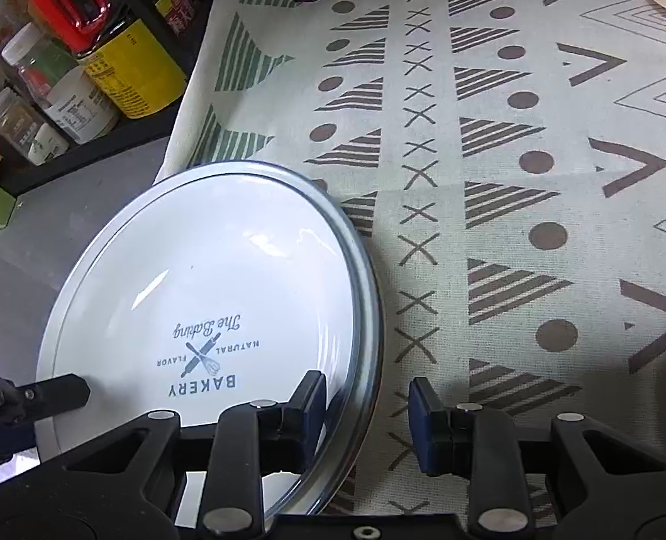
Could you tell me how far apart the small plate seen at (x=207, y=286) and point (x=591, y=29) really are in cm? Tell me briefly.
Roughly 27.7 centimetres in a straight line.
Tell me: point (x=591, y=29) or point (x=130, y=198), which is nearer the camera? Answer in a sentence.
That's point (x=591, y=29).
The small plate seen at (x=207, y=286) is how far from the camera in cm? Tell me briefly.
Around 22.9 centimetres.
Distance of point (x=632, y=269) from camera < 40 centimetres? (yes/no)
Yes
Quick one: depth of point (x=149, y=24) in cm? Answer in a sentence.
The depth is 25.1 centimetres.
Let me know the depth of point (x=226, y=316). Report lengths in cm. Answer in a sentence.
I'd estimate 21.6 centimetres.
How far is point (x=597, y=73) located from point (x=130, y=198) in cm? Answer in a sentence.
It's about 33.3 centimetres.
